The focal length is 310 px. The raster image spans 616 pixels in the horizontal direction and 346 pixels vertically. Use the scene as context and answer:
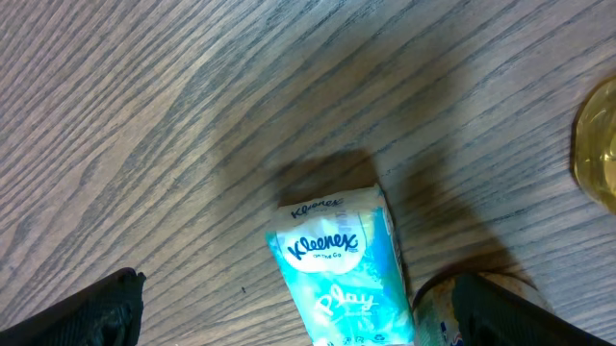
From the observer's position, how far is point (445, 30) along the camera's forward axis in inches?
4.62

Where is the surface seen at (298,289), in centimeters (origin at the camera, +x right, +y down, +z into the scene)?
(-0.3, 5.3, 13.9)

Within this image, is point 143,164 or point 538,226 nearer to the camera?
point 538,226

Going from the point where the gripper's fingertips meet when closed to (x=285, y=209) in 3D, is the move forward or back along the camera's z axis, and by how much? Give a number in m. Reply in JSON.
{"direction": "forward", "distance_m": 0.050}

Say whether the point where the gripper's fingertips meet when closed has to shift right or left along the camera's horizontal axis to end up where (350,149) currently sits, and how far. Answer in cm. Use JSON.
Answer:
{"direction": "right", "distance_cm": 2.1}

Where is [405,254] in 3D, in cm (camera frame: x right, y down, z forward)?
(5.1, 4.2, 15.7)

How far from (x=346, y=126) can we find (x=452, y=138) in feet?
0.15

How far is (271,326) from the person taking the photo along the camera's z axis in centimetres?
19.1

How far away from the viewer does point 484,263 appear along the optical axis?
5.99 inches

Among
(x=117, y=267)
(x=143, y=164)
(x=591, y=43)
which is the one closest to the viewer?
(x=591, y=43)

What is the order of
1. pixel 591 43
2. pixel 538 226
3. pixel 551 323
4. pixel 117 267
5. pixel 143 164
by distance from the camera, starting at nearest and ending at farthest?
pixel 551 323 → pixel 591 43 → pixel 538 226 → pixel 143 164 → pixel 117 267

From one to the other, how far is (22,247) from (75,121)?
0.352 feet

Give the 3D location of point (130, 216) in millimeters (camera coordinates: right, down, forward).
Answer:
(-99, 26, 176)

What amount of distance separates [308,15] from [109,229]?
162 mm

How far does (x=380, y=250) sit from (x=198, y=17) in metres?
0.12

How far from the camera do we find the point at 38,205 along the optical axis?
0.601ft

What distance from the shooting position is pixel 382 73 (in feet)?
0.41

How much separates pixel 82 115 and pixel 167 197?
5.8cm

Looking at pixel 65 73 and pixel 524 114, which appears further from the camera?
pixel 65 73

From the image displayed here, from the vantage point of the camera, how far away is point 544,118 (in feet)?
0.41

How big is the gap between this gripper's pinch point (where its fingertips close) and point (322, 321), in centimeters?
6.1

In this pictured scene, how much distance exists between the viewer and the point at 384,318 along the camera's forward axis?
140 millimetres

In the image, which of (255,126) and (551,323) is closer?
(551,323)

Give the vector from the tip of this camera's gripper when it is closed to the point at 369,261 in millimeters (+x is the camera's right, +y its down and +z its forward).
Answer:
(27, 3, 35)

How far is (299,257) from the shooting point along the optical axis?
0.435 ft

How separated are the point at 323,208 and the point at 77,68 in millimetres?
133

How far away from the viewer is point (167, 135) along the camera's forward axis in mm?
152
